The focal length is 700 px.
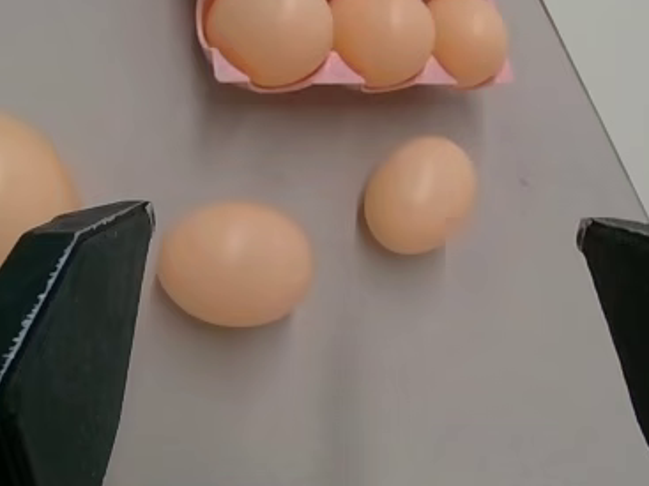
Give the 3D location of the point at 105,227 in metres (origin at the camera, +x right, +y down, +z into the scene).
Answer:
(-0.026, -0.002, 0.082)

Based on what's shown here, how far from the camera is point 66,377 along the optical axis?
6.9 cm

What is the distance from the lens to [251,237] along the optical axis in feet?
0.674

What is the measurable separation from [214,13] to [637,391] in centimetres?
19.8

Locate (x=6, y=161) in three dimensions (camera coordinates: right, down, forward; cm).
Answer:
(-8.3, -2.1, 18.0)

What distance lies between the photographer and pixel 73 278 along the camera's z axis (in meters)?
0.071

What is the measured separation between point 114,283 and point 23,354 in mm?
25

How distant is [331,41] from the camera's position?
0.254m

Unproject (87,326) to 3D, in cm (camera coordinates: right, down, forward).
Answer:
(-2.5, 0.9, 7.5)

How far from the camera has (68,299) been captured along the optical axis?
6.9 cm

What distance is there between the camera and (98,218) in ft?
0.291

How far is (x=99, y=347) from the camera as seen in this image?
79 millimetres

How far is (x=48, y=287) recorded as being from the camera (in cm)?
6.8

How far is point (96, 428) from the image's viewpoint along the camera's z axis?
7.8cm
